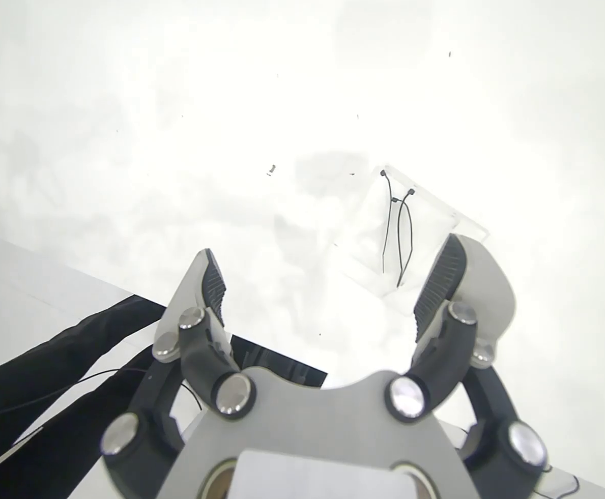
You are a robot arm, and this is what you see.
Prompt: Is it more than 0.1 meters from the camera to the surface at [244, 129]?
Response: yep

